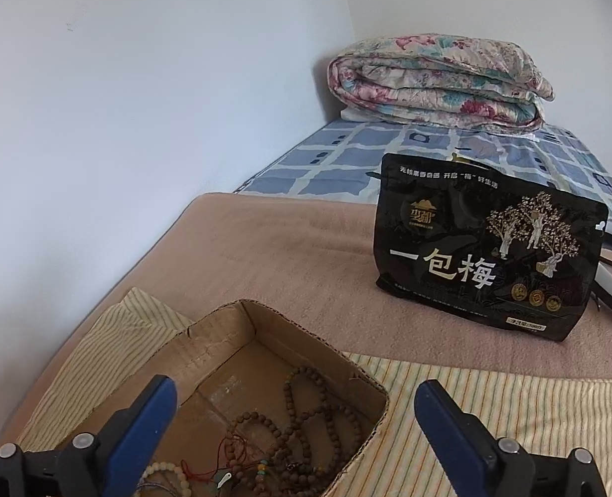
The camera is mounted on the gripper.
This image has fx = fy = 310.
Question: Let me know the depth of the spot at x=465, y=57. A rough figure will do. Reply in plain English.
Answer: I'd estimate 69 centimetres.

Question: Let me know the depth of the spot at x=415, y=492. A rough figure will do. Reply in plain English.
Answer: I'd estimate 16 centimetres.

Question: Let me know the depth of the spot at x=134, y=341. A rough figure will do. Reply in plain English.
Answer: I'd estimate 32 centimetres.

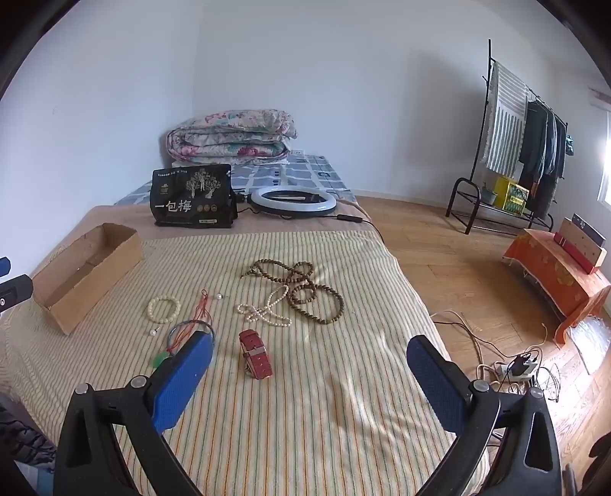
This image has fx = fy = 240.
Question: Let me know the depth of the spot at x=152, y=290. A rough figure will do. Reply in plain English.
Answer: I'd estimate 34 centimetres.

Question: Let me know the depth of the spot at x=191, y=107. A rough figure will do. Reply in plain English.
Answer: I'd estimate 131 centimetres.

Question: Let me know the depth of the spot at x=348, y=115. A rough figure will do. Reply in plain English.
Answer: I'd estimate 147 centimetres.

